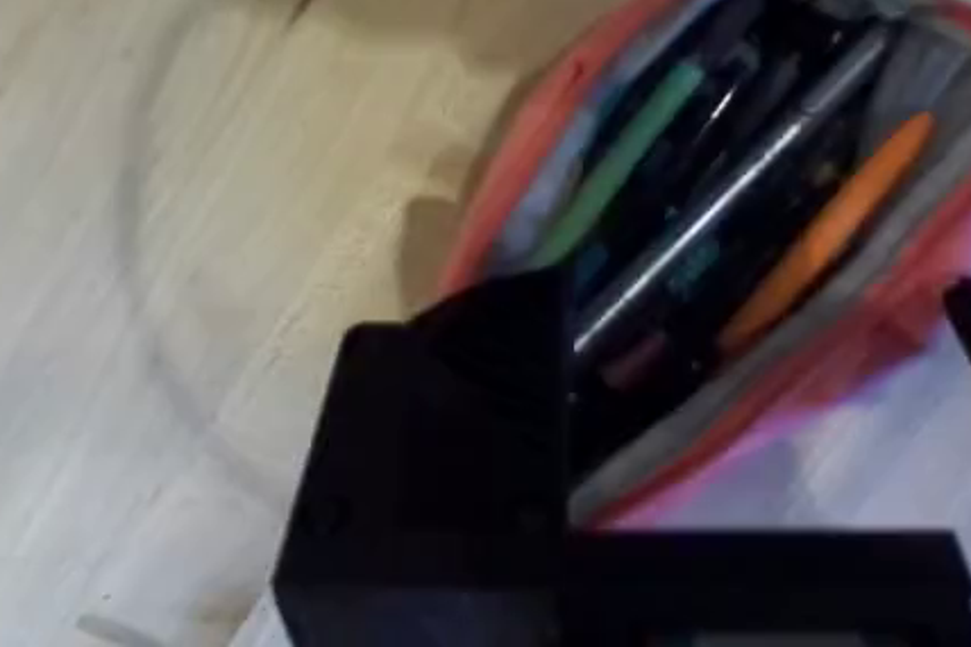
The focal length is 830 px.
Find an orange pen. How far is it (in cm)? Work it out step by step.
Pixel: (822, 241)
Edge pixels: (729, 354), (928, 114)
Size in the image = √((928 - 729)² + (354 - 114)²) = 312 px
Physical size ≈ 8.0 cm
Depth = focal length × physical size / size in the image = 830 × 8.0 / 312 = 21.3 cm
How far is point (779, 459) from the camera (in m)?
0.287
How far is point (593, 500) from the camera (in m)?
0.212
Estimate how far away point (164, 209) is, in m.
0.255
